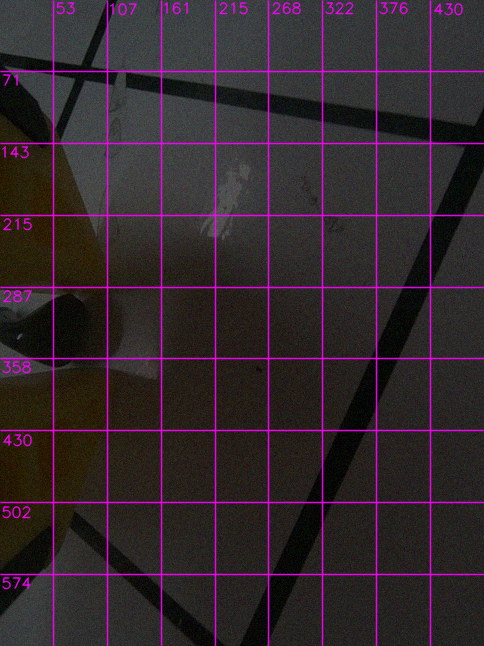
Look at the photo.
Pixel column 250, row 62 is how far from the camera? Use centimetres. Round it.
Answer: 9
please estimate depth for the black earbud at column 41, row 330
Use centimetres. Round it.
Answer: 9
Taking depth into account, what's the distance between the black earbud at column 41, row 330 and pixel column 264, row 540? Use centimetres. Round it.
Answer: 6
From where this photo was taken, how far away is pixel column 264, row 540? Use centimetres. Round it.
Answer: 7
